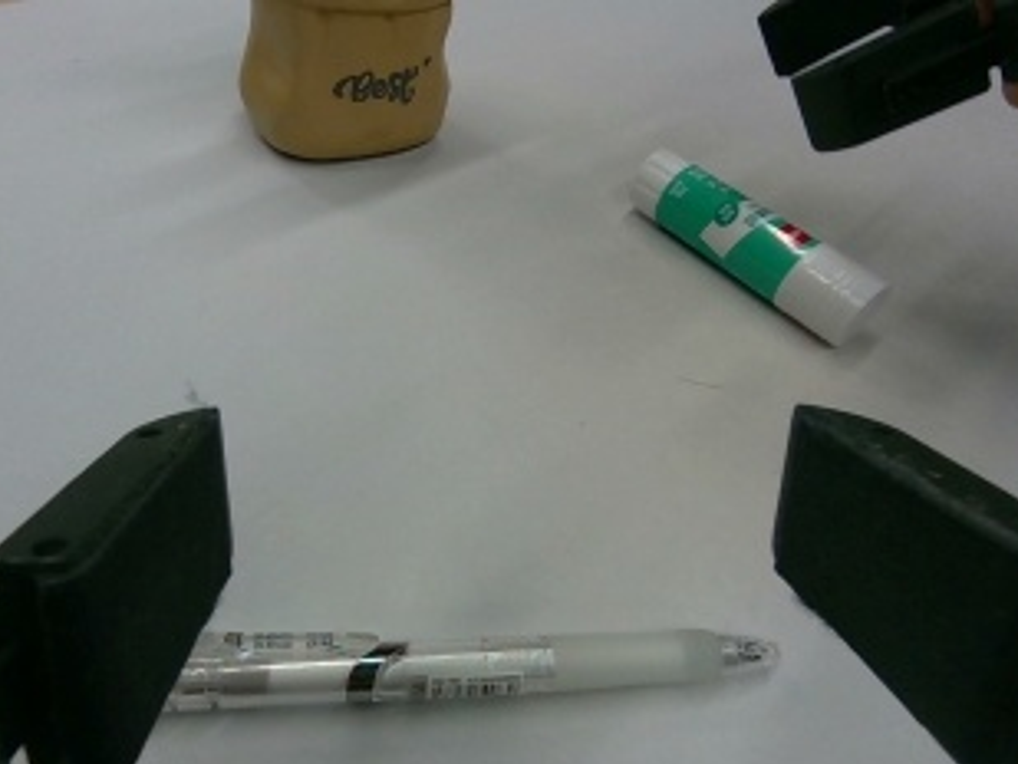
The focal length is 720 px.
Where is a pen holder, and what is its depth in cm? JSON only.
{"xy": [344, 74], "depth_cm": 25.8}
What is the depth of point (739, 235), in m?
0.25
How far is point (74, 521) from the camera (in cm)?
6.9
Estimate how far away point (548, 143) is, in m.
0.32
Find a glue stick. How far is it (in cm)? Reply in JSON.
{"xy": [808, 281], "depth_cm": 23.8}
